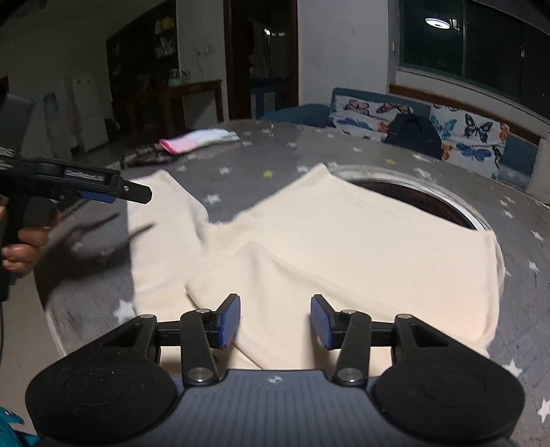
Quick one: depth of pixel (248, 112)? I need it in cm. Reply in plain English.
Looking through the camera, pixel (248, 112) is about 271.5 centimeters away.
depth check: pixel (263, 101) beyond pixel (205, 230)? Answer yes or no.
Yes
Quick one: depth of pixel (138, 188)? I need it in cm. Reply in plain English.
Seen from the camera, pixel (138, 188) lies at a depth of 22.9 centimeters.
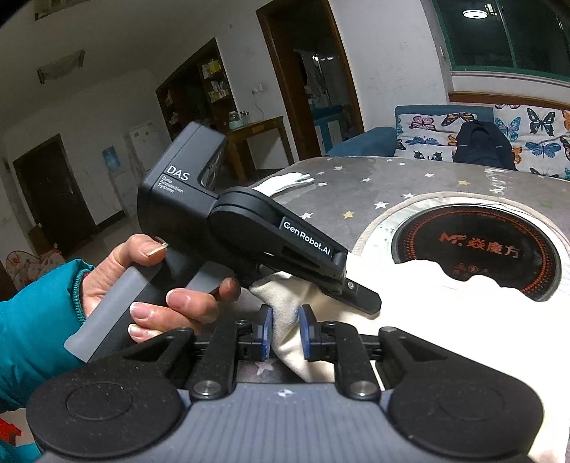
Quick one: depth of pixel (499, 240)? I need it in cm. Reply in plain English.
Looking through the camera, pixel (499, 240) is about 25.9 centimeters away.
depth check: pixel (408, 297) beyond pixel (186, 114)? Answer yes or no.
No
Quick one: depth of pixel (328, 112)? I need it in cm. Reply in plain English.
Seen from the camera, pixel (328, 112) lies at a depth of 328.2 centimeters.
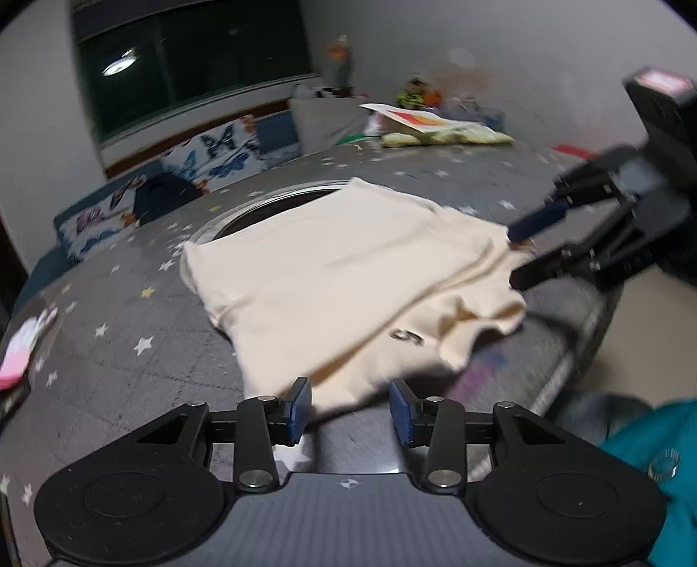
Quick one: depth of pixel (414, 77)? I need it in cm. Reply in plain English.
Looking through the camera, pixel (414, 77) is about 177.7 centimeters away.
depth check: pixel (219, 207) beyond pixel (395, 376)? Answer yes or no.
Yes
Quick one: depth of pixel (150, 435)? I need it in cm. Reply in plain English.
Seen from the camera, pixel (150, 435) lies at a depth of 7.2 centimeters.
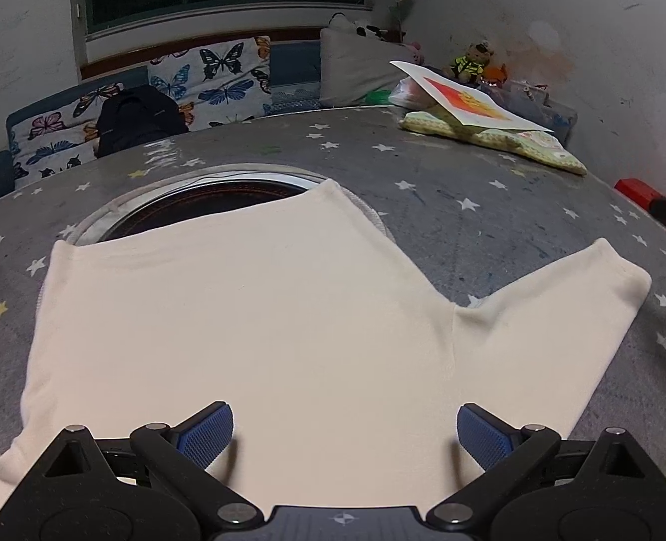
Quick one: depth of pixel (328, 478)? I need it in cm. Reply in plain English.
Looking through the camera, pixel (328, 478) is about 14.2 centimeters away.
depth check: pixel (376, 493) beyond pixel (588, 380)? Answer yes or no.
No
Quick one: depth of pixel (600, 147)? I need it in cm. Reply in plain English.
Seen from the camera, pixel (600, 147) lies at a depth of 127.7 centimeters.
